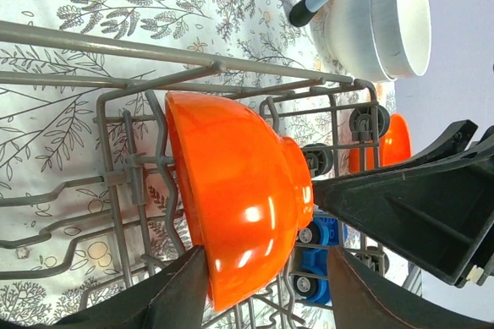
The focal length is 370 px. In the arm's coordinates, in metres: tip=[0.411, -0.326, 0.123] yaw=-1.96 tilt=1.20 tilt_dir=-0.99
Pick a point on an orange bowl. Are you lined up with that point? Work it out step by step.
Orange bowl: at (242, 167)
Spot straight below the gripper: (255, 247)
Offset right in the picture ~ -0.006 m
Offset up in the picture ~ 0.033 m
Picture right, in the arm's axes = (cos(yaw), sin(yaw)) = (cos(-1.96), sin(-1.96)) = (-0.379, -0.925)
Picture up, in the arm's axes = (-sin(yaw), cos(yaw)) = (0.925, -0.379)
Move = offset right * picture right + offset up * picture up = -0.006 * (-0.379, -0.925) + 0.033 * (0.925, -0.379) = (0.033, -0.007) m
Goal = tip + move = (0.411, -0.326) + (0.033, -0.007) = (0.444, -0.333) m
Length of the move = sqrt(0.033**2 + (-0.007)**2) = 0.034 m
Lined up (within 0.02 m)? 0.034 >= 0.02, so no
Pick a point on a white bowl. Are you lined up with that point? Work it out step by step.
White bowl: at (348, 24)
Spot straight below the gripper: (255, 247)
Offset right in the picture ~ 0.212 m
Offset up in the picture ~ 0.194 m
Picture right, in the arm's axes = (cos(yaw), sin(yaw)) = (cos(-1.96), sin(-1.96)) = (-0.379, -0.925)
Picture up, in the arm's axes = (-sin(yaw), cos(yaw)) = (0.925, -0.379)
Move = offset right * picture right + offset up * picture up = 0.212 * (-0.379, -0.925) + 0.194 * (0.925, -0.379) = (0.099, -0.270) m
Goal = tip + move = (0.411, -0.326) + (0.099, -0.270) = (0.510, -0.596) m
Length of the move = sqrt(0.099**2 + (-0.270)**2) = 0.288 m
Lined up (within 0.02 m)? 0.288 >= 0.02, so no
